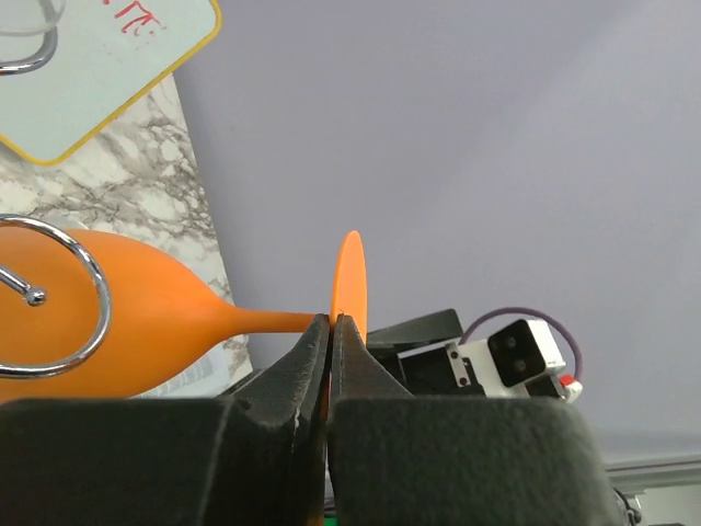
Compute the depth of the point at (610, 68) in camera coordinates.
650 mm.
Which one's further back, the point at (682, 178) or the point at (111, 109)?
The point at (682, 178).
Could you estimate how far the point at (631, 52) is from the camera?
640 mm.
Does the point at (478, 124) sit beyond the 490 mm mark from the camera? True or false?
True.
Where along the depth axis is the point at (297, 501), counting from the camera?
66 mm.
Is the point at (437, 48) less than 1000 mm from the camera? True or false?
True.
